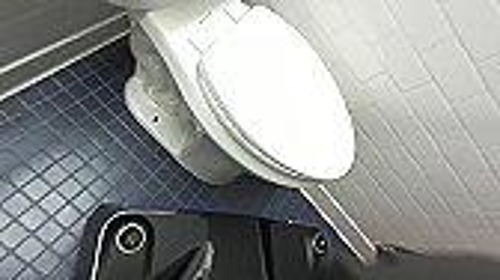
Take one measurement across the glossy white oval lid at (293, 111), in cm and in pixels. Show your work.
Physical size ≈ 42.1 cm
Opposite edges: (227, 34), (345, 172)
Size in pixels = √((345 − 227)² + (172 − 34)²) = 182 px
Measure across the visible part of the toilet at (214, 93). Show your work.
Physical size ≈ 63.4 cm
Opposite edges: (126, 93), (337, 93)
Size in pixels = 337 − 126 = 211 px
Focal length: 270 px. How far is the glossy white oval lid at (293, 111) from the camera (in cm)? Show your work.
Distance = focal length × physical size ÷ size in pixels = 270 × 42.1 ÷ 182 = 62.5 cm
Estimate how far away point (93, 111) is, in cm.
81.5
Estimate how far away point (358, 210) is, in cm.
112.1
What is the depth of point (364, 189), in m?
1.02
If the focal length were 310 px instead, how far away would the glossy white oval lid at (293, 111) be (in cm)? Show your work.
Distance = focal length × physical size ÷ size in pixels = 310 × 42.1 ÷ 182 = 71.7 cm
